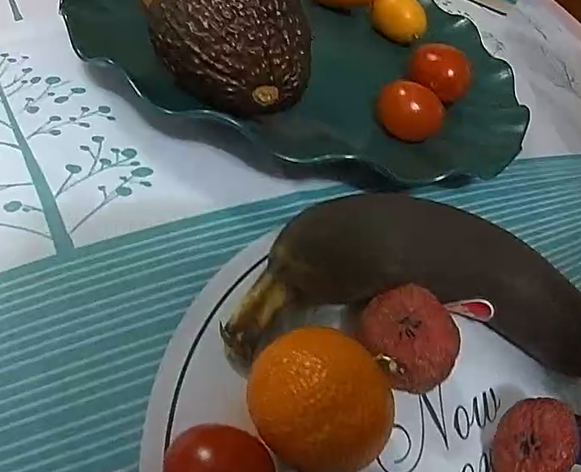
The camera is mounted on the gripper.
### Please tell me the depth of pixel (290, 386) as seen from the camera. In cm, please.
About 10.9cm.

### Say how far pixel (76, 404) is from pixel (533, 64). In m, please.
About 0.416m.

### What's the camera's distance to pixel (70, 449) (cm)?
About 11.4cm.

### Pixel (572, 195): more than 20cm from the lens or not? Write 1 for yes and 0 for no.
1

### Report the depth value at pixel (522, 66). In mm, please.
About 358mm.

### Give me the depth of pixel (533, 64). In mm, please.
About 372mm.

